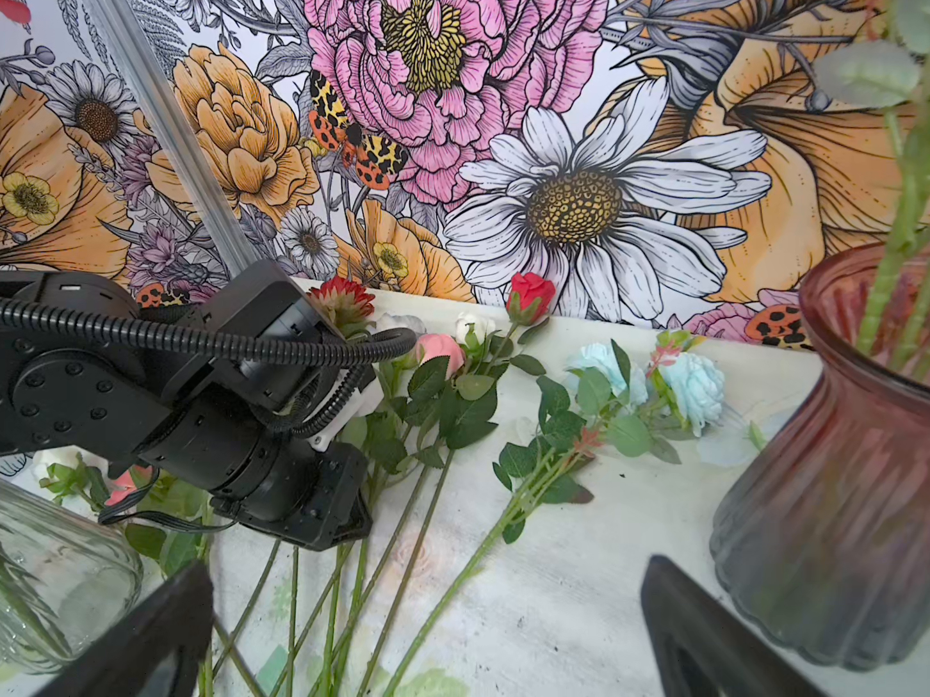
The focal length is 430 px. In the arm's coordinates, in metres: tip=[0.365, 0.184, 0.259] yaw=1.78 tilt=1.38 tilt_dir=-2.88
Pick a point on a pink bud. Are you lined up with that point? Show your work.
Pink bud: pixel (439, 349)
Spot straight below the gripper: below the picture
Gap right in the picture: about -0.037 m
Gap up in the picture: about 0.320 m
Picture right, in the arm's axes = (cos(yaw), sin(yaw)) = (cos(1.78), sin(1.78)) = (-0.208, 0.978)
Picture up, in the arm's axes = (-sin(yaw), cos(yaw)) = (-0.978, -0.208)
Move = gap right * picture right + gap up * picture up = -0.037 * (-0.208, 0.978) + 0.320 * (-0.978, -0.208) = (-0.305, -0.103) m
New position = tip + move = (0.365, 0.184) + (-0.305, -0.103) = (0.060, 0.081) m
Distance to move = sqrt((-0.305)^2 + (-0.103)^2) = 0.322 m
Lined up (within 0.02 m)? 0.322 >= 0.02, so no
